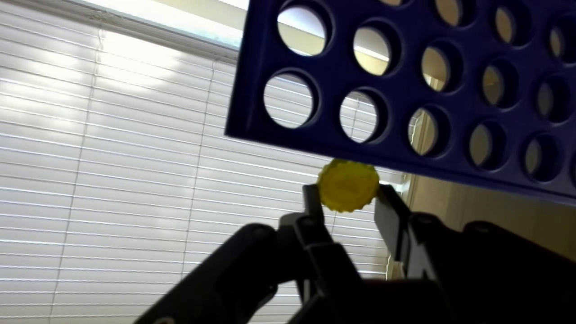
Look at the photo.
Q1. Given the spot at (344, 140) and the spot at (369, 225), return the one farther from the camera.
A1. The spot at (369, 225)

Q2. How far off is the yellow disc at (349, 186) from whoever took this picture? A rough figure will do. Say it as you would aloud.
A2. Sixteen centimetres

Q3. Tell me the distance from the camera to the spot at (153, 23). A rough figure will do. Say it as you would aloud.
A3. Sixty centimetres

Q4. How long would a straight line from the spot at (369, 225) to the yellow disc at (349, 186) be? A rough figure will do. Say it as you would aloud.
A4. Sixty-seven centimetres

